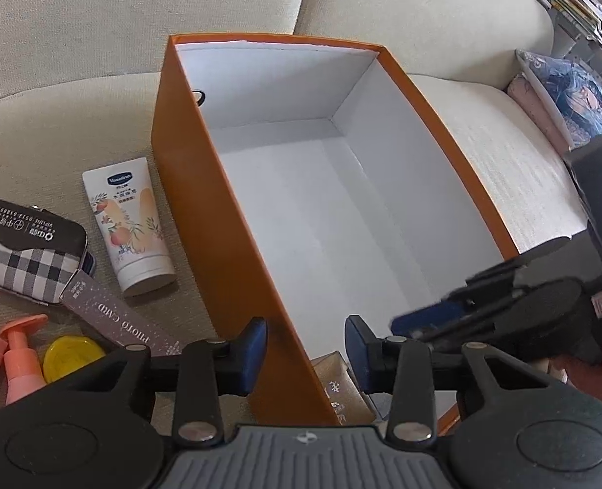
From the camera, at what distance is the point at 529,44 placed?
72.1 centimetres

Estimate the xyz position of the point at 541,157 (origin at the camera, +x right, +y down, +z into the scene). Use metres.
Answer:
(0.482, -0.173, 0.621)

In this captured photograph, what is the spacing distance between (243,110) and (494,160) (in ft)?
1.334

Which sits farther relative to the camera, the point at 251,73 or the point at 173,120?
the point at 251,73

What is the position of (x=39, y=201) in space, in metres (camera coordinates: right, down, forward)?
(-0.209, -0.033, 0.243)

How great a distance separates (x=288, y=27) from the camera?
434mm

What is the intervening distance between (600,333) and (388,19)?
1.779ft

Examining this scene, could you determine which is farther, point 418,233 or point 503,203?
point 503,203

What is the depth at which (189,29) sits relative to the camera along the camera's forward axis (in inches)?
14.47

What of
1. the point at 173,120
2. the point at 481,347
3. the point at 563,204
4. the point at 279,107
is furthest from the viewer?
the point at 563,204

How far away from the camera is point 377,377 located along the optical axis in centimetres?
10.5

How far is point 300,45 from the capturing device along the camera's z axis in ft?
0.905

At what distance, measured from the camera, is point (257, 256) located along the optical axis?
0.567 ft

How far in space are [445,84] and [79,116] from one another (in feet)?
1.979

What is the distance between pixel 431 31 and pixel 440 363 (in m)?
0.649

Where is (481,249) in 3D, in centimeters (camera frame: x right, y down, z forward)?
(16.0, 0.5, 30.3)

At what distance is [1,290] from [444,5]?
0.734 m

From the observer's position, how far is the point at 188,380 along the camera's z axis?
80mm

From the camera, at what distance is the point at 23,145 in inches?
10.12

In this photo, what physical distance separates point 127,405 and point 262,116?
12.85 inches

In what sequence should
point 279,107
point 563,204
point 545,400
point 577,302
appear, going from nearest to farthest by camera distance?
1. point 545,400
2. point 577,302
3. point 279,107
4. point 563,204

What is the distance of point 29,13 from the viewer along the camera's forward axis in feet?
0.807

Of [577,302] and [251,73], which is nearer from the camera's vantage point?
[577,302]
